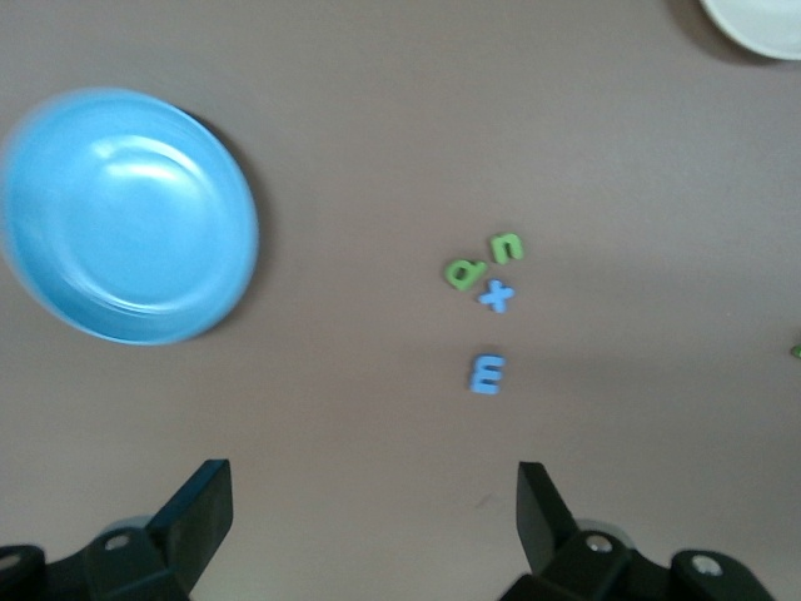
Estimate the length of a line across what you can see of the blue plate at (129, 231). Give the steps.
Actual span ~ 19.9 cm
Edges: (128, 92), (128, 342)
Span in pixels = 342 - 92 = 250 px
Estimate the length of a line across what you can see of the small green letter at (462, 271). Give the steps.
Actual span ~ 2.7 cm
Edges: (450, 284), (473, 262)
Span in pixels = sqrt((473 - 450)**2 + (284 - 262)**2) = 32 px
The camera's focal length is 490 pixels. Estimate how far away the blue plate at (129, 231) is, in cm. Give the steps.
Depth = focal length * actual span / span in pixels = 490 * 19.9 / 250 = 39.0 cm
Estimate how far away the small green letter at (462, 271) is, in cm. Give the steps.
Depth = focal length * actual span / span in pixels = 490 * 2.7 / 32 = 41.3 cm
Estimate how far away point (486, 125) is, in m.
0.40
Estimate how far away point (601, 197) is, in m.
0.42
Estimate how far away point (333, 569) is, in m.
0.50
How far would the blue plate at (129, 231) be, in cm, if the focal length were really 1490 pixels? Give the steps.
Depth = focal length * actual span / span in pixels = 1490 * 19.9 / 250 = 118.6 cm
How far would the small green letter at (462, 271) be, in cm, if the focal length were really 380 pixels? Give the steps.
Depth = focal length * actual span / span in pixels = 380 * 2.7 / 32 = 32.1 cm
